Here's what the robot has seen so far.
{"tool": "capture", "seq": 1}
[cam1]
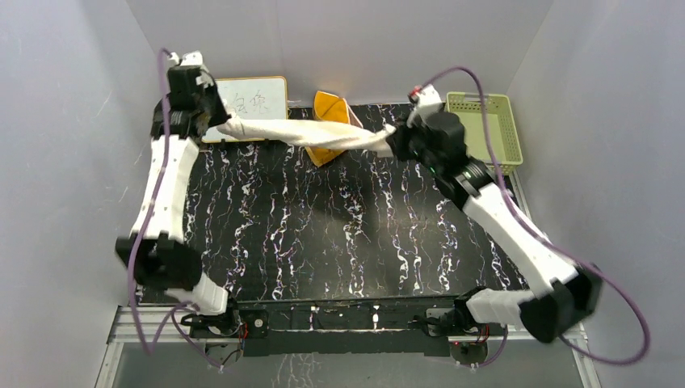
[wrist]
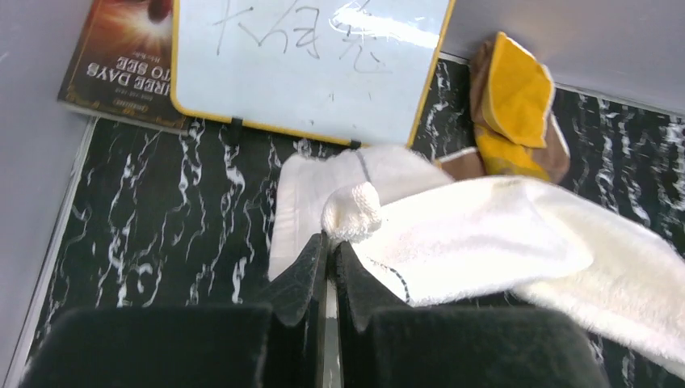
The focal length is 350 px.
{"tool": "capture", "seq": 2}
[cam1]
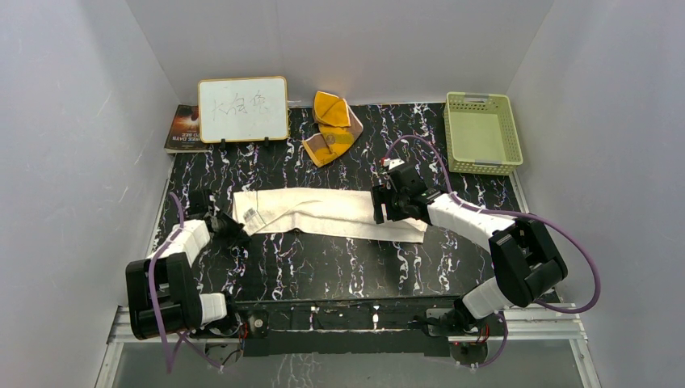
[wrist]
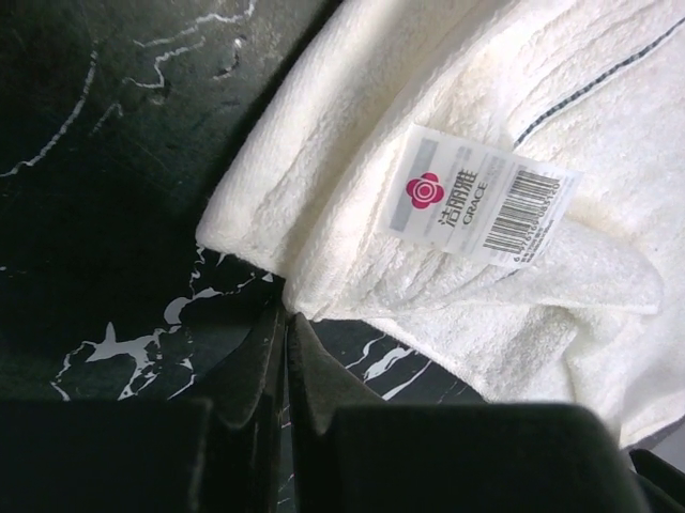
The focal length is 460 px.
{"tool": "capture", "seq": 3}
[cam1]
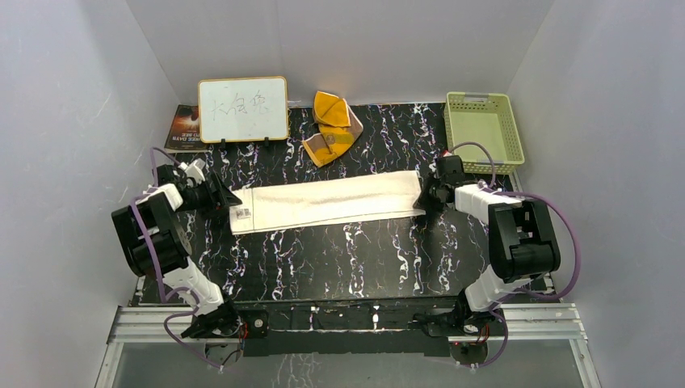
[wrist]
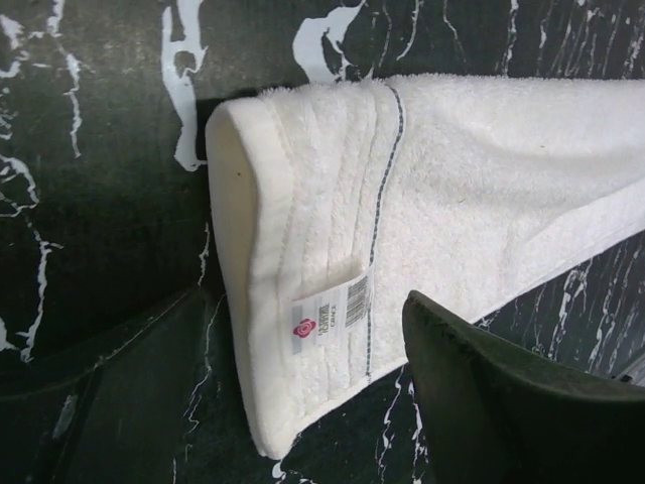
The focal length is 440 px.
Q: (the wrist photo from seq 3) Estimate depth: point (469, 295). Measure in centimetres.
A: ~25.5 cm
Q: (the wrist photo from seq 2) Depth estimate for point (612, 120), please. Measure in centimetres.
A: ~16.9 cm
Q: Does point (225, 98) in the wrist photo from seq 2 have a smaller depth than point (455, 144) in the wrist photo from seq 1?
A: yes
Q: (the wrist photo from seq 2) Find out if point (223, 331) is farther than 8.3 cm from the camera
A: yes
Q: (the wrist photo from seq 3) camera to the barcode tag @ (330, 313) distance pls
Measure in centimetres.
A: ~17.2 cm
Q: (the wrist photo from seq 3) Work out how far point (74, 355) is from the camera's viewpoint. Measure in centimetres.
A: ~8.9 cm
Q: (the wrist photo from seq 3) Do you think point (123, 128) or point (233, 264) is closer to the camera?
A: point (123, 128)
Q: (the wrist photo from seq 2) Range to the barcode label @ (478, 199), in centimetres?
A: ~14.8 cm
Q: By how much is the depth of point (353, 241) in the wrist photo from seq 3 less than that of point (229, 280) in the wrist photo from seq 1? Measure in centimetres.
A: 25.0 cm
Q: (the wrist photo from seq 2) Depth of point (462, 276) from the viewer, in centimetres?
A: ~16.4 cm
